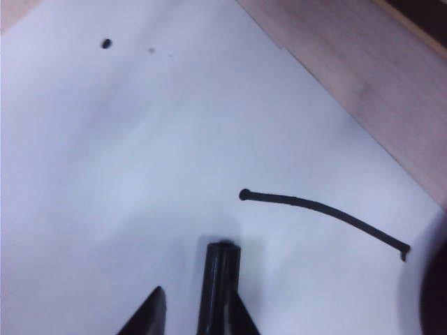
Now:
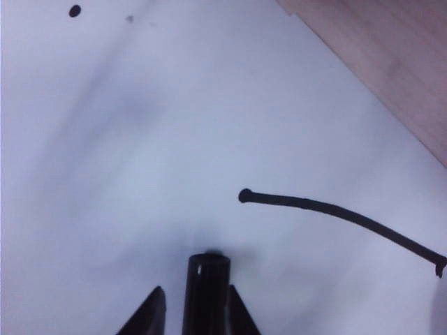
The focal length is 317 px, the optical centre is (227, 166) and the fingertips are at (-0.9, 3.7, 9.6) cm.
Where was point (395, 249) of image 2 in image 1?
[368, 239]
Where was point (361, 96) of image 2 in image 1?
[337, 113]
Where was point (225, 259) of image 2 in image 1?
[236, 247]
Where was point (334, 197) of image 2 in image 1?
[317, 195]
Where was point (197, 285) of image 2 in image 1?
[213, 273]
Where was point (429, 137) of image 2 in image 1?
[393, 147]
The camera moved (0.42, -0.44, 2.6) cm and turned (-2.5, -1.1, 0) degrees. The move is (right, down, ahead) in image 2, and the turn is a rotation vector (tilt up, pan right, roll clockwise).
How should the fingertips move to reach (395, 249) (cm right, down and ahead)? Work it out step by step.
In image 1: (368, 239)
Lens distortion: small
With the camera's turn undone = (368, 239) rotated by (2.5, 1.1, 0) degrees = (374, 225)
Parallax in y = 225 - 249 = -24 px
Pixels from centre = 225 - 166 = 59 px
Depth = (focal length * move down - pixels from centre * move ahead) / parallax = (317 * (-0.44) - 59 * 2.6) / (-24) = (-139.48 - 153.4) / (-24) = -292.88 / (-24) = 12.2 cm
Right of the camera = (x - centre x) * depth / focal length = (395 - 227) * 12.2 / 317 = 6.5 cm
Down from the camera = (y - centre y) * depth / focal length = (249 - 166) * 12.2 / 317 = 3.2 cm
From the fingertips = (right, down, depth) - fingertips = (6.5, 3.2, 12.2) - (-0.9, 3.7, 9.6) = (7.4, -0.5, 2.6) cm
Would the fingertips close on that exact spot? no
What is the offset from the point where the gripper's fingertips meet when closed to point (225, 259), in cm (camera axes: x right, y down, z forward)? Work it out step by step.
In image 1: (236, 247)
Lens distortion: small
With the camera's turn undone = (236, 247) rotated by (2.5, 1.1, 0) degrees = (242, 232)
Parallax in y = 232 - 259 = -27 px
Pixels from centre = 232 - 166 = 66 px
Depth = (focal length * move down - pixels from centre * move ahead) / parallax = (317 * (-0.44) - 66 * 2.6) / (-27) = (-139.48 - 171.6) / (-27) = -311.08 / (-27) = 11.5 cm
Right of the camera = (x - centre x) * depth / focal length = (225 - 227) * 11.5 / 317 = -0.1 cm
Down from the camera = (y - centre y) * depth / focal length = (259 - 166) * 11.5 / 317 = 3.4 cm
From the fingertips = (right, down, depth) - fingertips = (-0.1, 3.4, 11.5) - (-0.9, 3.7, 9.6) = (0.8, -0.3, 1.9) cm
Would the fingertips close on that exact spot? no
